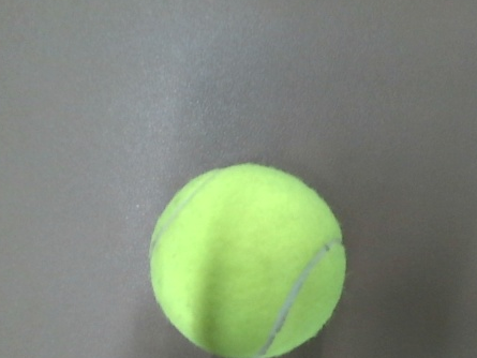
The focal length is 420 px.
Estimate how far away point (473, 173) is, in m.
0.166
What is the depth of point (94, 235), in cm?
17.5
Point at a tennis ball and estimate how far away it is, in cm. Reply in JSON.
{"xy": [248, 250], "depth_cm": 12.2}
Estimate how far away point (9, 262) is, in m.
0.178
